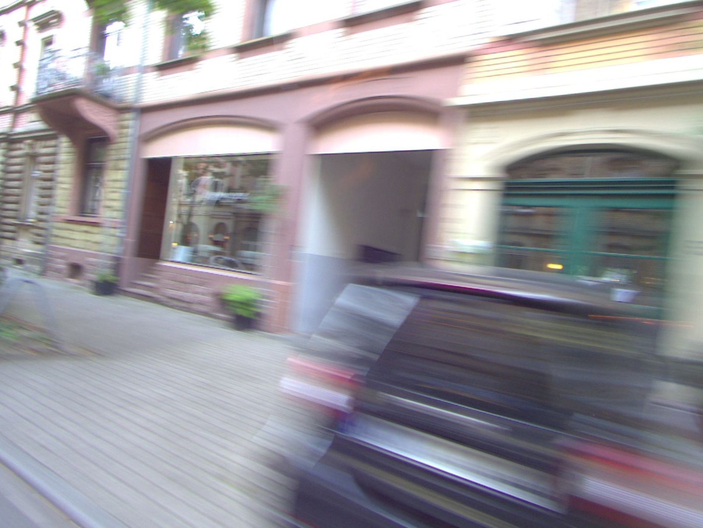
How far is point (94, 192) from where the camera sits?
1223 cm

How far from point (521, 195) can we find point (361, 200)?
4.51 meters

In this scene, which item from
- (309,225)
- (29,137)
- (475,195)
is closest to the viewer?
(475,195)

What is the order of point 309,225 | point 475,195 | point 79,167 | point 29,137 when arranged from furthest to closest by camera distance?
point 29,137 → point 79,167 → point 309,225 → point 475,195

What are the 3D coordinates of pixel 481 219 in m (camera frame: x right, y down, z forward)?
(1.78, -0.59, 6.07)

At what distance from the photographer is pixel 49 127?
1127 centimetres

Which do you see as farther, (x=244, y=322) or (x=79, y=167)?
(x=79, y=167)

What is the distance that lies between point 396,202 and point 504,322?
1029 centimetres

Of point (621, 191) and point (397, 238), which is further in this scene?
point (397, 238)

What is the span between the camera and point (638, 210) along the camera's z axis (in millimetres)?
5381

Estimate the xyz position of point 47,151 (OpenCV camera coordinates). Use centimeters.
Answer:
(-902, -323, 1255)

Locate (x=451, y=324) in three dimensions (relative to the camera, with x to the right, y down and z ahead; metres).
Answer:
(0.40, 0.23, 1.74)

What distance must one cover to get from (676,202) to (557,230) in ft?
22.7

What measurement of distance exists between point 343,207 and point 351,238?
0.75m

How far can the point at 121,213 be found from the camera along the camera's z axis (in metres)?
10.5

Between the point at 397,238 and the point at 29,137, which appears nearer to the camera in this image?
the point at 397,238

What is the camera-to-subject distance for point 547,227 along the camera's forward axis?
37.3ft

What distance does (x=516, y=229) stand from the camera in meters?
8.29

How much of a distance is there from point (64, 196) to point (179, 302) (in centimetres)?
573

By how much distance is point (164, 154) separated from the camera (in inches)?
398

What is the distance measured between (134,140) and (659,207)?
10600 millimetres

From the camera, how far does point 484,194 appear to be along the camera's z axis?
19.9 ft

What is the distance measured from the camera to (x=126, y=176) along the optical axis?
1041cm
